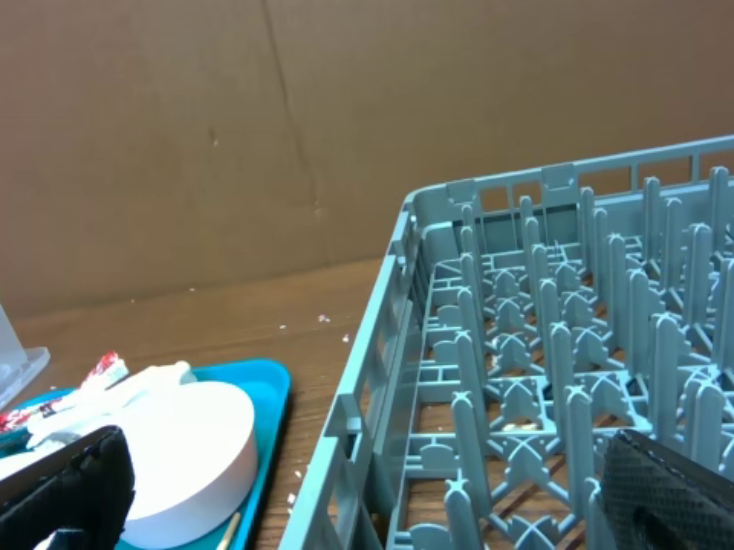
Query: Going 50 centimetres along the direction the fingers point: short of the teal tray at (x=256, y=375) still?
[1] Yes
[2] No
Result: 2
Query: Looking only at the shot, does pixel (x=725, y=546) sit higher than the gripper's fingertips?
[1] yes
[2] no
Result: 2
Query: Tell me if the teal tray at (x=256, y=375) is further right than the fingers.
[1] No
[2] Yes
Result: 1
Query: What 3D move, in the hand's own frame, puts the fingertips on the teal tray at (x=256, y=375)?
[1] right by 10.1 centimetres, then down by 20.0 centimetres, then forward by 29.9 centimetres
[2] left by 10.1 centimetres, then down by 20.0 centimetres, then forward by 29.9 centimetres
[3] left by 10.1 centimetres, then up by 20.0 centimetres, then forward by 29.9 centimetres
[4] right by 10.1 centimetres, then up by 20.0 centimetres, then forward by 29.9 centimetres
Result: 2
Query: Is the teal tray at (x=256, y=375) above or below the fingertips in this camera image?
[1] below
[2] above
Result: 2
